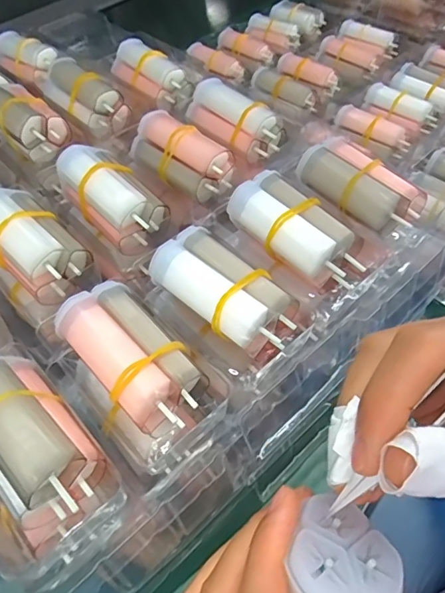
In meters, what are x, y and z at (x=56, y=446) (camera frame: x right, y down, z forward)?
(-0.061, 0.055, 0.165)

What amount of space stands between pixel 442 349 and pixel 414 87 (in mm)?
383

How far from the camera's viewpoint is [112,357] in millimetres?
182

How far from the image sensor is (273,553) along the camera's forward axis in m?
0.139

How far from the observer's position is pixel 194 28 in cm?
156.6

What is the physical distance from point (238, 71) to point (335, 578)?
45.9 centimetres

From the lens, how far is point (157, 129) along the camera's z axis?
0.900 feet

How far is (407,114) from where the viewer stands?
40.4 cm

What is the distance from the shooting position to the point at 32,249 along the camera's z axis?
0.218 metres

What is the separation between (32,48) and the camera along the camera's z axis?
355 mm

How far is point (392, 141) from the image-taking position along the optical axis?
0.380 meters

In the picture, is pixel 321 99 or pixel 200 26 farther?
pixel 200 26

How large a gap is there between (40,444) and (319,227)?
6.01 inches

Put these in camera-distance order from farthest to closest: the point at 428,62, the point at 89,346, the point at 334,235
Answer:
the point at 428,62, the point at 334,235, the point at 89,346

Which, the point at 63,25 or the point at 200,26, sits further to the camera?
the point at 200,26

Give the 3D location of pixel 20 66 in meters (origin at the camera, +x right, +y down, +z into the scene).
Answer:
(-0.160, -0.182, 0.358)

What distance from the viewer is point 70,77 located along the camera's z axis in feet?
1.062

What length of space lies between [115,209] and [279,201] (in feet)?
0.280

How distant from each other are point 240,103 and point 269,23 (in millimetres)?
292

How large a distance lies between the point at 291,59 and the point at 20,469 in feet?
1.476

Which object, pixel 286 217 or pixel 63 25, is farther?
pixel 63 25

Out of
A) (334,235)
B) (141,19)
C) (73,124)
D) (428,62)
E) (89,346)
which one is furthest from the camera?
(141,19)

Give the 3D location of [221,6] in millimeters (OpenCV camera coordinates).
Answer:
(-4, -1269, 1978)
